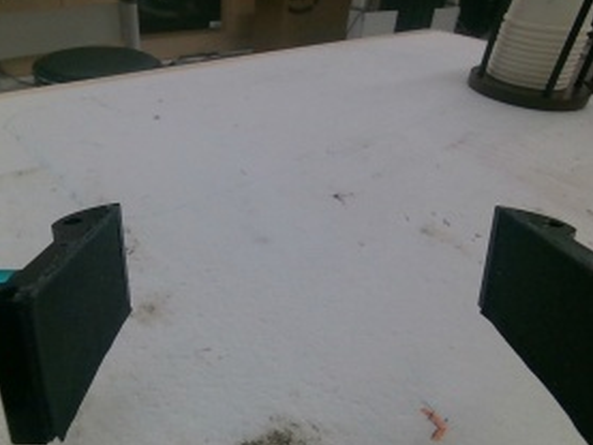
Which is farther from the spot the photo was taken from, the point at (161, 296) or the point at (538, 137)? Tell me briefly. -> The point at (538, 137) sits farther back.
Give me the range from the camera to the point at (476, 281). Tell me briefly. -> Close to 210mm.
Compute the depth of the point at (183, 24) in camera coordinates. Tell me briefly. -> About 2516mm.
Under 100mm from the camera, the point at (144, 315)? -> no
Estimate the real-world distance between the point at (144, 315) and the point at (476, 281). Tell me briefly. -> Approximately 142mm.
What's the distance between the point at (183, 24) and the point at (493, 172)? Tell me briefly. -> That's roughly 2562mm.
